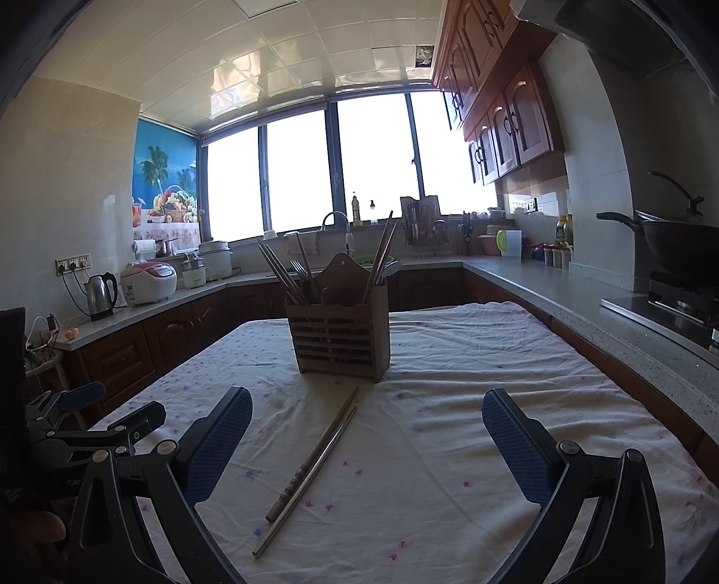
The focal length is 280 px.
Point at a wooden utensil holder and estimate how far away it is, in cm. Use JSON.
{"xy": [333, 337], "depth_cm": 40.1}
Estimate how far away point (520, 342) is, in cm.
44.8
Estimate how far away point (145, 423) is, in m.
0.123
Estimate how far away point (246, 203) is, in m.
2.191
